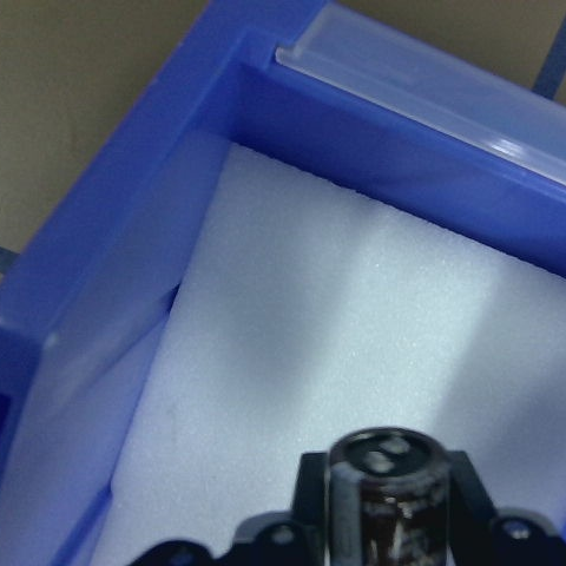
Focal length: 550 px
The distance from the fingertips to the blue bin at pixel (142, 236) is 10 centimetres.
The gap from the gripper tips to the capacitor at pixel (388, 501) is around 4 centimetres.
